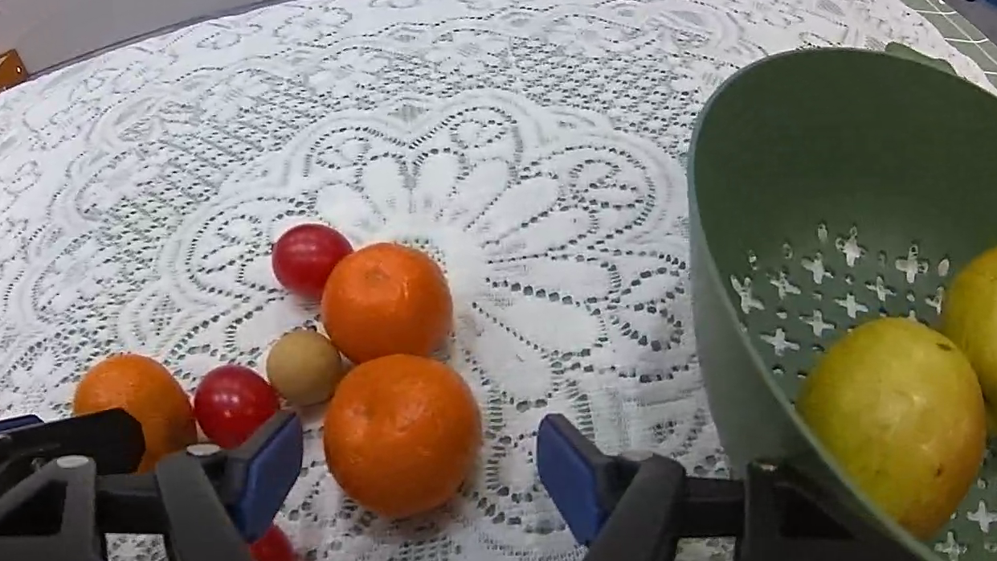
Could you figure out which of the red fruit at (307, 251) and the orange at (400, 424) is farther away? red fruit
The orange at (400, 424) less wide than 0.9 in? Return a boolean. false
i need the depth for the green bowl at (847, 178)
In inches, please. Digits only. 7.7
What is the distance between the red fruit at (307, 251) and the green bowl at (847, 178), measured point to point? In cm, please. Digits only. 21.7
